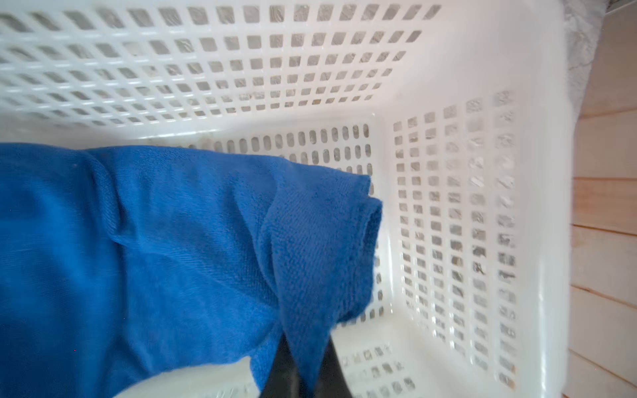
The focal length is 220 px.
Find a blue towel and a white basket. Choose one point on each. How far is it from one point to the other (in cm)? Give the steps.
Blue towel: at (154, 241), depth ≈ 13.2 cm
White basket: at (431, 68), depth ≈ 13.3 cm
Gap across the image ≈ 19.1 cm
Depth gap = 13.3 - 13.2 = 0.1 cm
Distance = √(gap across the image² + depth gap²) = √(19.1² + 0.1²) = 19.1 cm
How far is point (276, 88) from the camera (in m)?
0.143
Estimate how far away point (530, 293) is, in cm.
11.2
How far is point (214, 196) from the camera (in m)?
0.132
